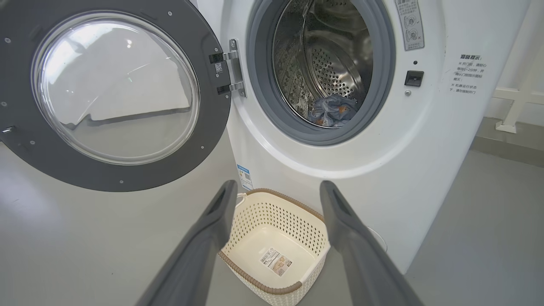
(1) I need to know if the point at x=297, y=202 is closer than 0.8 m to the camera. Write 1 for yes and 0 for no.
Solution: 1
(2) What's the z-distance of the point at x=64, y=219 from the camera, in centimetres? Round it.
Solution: 80
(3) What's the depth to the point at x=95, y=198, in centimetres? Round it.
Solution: 89
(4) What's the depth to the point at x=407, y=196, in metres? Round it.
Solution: 0.36
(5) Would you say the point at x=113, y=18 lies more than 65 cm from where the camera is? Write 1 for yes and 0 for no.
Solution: 0
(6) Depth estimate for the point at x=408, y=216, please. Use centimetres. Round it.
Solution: 38
